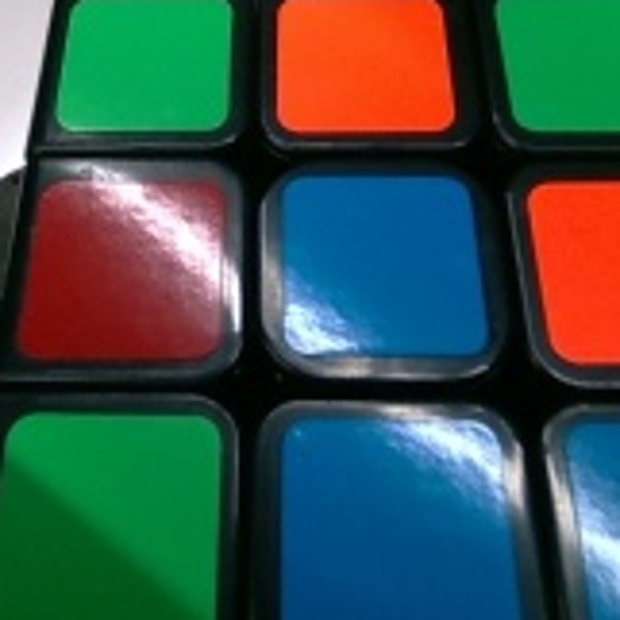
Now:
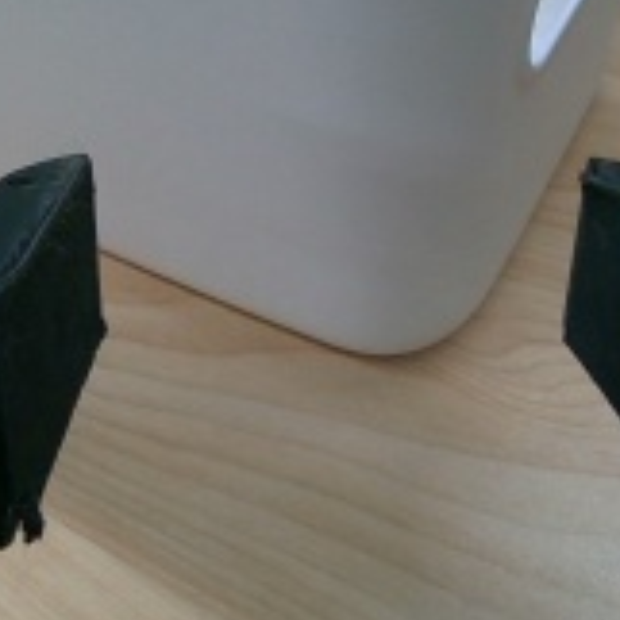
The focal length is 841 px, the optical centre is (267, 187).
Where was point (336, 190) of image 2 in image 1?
out of view
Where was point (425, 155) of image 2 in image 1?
out of view
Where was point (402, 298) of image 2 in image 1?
out of view
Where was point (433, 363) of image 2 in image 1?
out of view
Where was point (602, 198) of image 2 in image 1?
on the gripper
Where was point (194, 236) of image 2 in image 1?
out of view
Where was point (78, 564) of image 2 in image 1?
out of view
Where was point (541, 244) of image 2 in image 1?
out of view
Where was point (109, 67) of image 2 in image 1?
out of view
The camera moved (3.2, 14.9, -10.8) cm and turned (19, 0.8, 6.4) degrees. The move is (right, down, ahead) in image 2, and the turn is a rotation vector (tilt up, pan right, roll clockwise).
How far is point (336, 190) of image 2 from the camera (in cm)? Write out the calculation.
In image 1: out of view, so can't triangulate
Depth ≈ 18.7 cm
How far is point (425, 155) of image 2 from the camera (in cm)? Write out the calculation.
In image 1: out of view, so can't triangulate
Depth ≈ 17.8 cm
